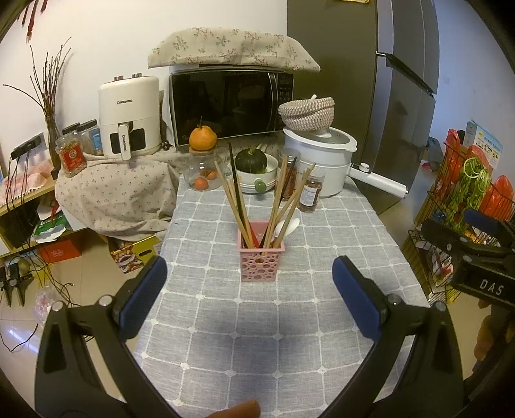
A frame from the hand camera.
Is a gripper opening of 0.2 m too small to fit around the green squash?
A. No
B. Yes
A
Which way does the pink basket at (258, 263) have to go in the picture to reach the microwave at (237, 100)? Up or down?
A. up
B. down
A
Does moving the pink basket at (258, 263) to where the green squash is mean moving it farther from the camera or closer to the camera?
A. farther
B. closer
A
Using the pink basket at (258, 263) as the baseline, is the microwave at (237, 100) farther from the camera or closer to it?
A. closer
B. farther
B
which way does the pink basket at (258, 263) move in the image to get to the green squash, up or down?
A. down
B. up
B
